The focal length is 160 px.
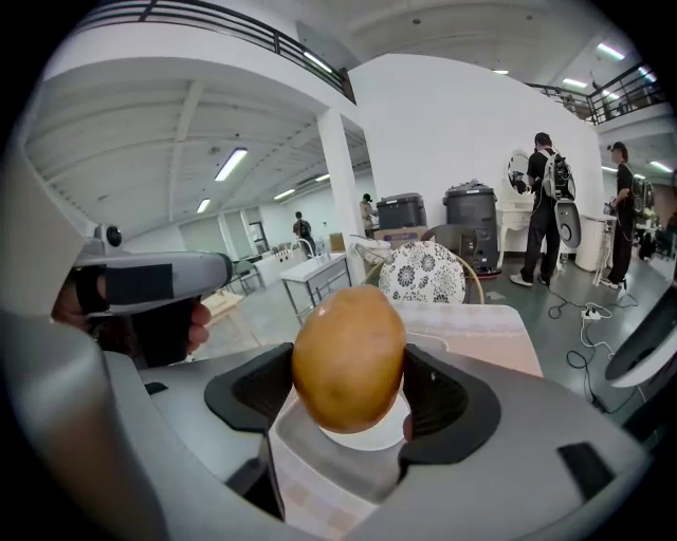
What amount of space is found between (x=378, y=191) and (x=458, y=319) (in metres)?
2.444

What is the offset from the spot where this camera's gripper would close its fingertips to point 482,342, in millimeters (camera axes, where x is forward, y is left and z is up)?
(156, -311, -108)

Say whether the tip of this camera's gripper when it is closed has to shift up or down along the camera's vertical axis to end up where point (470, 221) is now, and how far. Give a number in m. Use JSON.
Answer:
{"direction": "up", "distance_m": 0.528}

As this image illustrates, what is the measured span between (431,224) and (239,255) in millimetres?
5602

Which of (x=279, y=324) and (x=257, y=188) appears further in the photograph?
(x=257, y=188)

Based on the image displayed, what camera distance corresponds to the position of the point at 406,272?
2.392ft

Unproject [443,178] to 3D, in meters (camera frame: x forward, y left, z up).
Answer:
(1.780, -1.358, 1.234)

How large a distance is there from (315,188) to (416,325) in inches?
218.02

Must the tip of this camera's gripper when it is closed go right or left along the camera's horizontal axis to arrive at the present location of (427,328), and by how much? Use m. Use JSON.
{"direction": "right", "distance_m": 0.218}

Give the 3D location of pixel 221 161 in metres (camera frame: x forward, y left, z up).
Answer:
(2.066, 2.128, 1.890)

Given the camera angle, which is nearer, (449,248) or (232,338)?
(449,248)

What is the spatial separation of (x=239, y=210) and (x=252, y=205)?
1.779 feet

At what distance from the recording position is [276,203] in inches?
198.18

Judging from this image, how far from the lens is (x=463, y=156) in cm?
152.7

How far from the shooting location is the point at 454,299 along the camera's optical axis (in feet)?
1.922

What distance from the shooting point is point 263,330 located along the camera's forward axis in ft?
6.910

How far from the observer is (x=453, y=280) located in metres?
0.590

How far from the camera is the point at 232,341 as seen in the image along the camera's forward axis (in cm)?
188.8

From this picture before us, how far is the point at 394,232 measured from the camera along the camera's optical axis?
1.664 meters

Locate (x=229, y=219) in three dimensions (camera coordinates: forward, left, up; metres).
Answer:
(4.538, 3.819, 1.664)

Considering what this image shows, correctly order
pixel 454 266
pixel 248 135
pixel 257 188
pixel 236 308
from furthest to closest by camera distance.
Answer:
pixel 257 188, pixel 248 135, pixel 236 308, pixel 454 266

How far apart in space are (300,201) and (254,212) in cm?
163.0

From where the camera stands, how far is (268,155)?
8.443 feet

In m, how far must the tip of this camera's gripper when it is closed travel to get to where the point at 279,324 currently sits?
2.400

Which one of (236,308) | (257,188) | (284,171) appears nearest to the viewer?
(236,308)

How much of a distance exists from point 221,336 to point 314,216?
450.8cm

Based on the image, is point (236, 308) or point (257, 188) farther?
point (257, 188)
